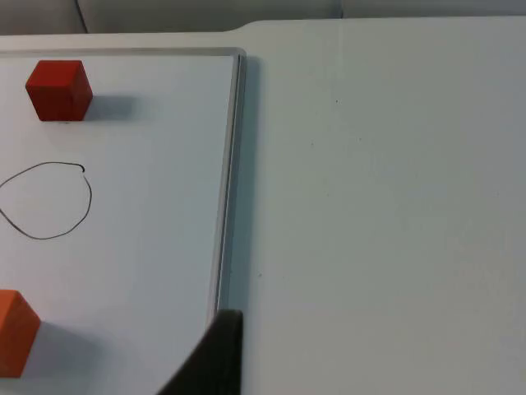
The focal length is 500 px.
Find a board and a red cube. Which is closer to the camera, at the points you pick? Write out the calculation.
Board: pixel (121, 290), depth ≈ 43.4 cm
Red cube: pixel (57, 85), depth ≈ 54.2 cm
Comparison: 43.4 < 54.2
Closer: board
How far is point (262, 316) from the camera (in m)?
0.416
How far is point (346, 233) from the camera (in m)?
0.468
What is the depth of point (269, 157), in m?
0.540
